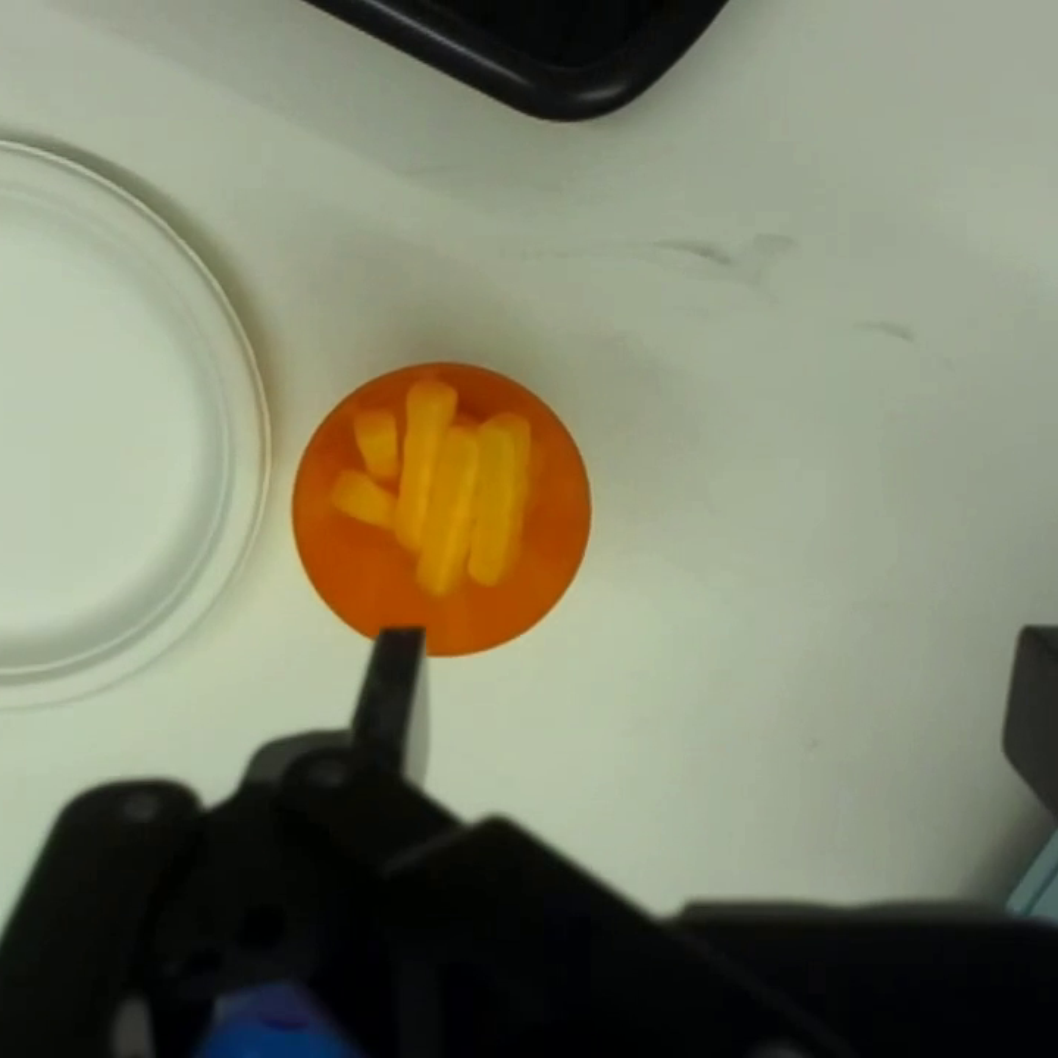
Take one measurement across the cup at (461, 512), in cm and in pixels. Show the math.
Physical size ~ 8.4 cm
Edge pixels: (298, 467), (586, 547)
Apparent size = sqrt((586 - 298)**2 + (547 - 467)**2) = 299 px
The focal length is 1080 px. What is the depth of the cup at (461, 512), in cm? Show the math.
Depth = focal length * physical size / apparent size = 1080 * 8.4 / 299 = 30.3 cm
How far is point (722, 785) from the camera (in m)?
0.394
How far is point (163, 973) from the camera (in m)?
0.091
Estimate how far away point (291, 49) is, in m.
0.330
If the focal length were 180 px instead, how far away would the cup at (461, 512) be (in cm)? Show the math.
Depth = focal length * physical size / apparent size = 180 * 8.4 / 299 = 5.1 cm
